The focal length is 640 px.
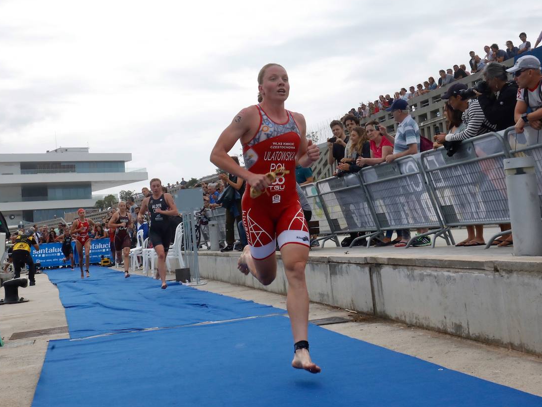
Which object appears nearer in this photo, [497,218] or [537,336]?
[537,336]

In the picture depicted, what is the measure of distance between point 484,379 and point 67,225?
27.5m

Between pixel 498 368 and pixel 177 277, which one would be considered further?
pixel 177 277

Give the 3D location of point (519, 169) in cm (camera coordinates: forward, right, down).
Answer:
(475, 185, -25)

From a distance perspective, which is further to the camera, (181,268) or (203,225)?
(203,225)

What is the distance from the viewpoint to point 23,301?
12.4 metres

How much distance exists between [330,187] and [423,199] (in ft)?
7.88

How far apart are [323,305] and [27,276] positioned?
18861 millimetres

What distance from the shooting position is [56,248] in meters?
30.3

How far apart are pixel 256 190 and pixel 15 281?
8.86 metres

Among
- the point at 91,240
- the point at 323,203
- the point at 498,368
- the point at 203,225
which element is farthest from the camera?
the point at 91,240

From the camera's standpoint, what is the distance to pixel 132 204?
78.2ft

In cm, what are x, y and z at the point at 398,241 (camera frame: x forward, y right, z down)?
(876, 175, 52)

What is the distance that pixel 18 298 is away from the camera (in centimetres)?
1252

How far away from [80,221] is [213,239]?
267 inches

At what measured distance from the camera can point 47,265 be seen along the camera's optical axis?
30.1m

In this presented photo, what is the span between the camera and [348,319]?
6390mm

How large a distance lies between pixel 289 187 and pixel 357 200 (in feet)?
14.7

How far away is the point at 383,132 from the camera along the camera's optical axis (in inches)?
352

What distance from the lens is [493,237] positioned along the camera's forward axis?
582cm

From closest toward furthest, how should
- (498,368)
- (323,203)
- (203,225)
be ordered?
(498,368), (323,203), (203,225)

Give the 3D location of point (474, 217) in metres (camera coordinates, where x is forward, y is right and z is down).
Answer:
(6.56, 2.09, 0.14)

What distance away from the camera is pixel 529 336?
416 cm
